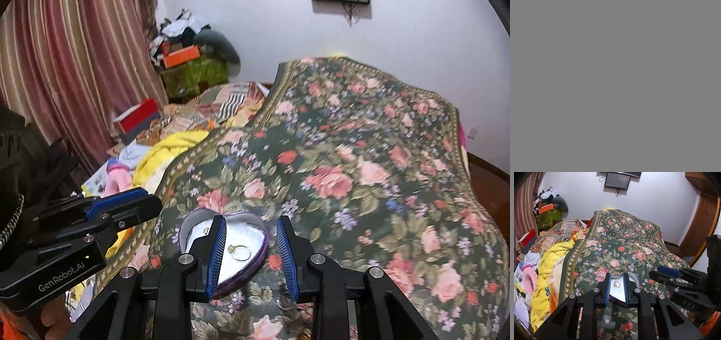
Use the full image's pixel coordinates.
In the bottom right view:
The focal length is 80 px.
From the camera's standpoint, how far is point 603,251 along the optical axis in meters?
0.306

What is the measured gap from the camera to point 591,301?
6.0 cm

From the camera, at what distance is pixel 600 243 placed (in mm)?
325

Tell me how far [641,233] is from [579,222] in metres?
0.719

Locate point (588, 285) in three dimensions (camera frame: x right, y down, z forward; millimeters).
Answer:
(-82, 83, 196)

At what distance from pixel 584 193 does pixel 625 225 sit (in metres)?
1.135

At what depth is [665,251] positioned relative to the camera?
586 millimetres

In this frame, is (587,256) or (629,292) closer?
(629,292)

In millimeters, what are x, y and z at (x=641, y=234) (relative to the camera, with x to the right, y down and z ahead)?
(211, -188, 669)

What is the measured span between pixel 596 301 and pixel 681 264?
42.0cm

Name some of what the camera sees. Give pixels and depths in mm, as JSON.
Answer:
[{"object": "yellow blanket", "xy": [551, 254], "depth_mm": 286}]

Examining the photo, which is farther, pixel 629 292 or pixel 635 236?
pixel 635 236

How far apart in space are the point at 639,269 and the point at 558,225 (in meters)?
1.068

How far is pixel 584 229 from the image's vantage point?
595 mm

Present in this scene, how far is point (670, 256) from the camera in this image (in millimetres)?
381

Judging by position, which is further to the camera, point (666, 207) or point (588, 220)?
point (666, 207)

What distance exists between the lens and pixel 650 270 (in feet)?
0.914

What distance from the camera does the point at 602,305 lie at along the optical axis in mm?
66
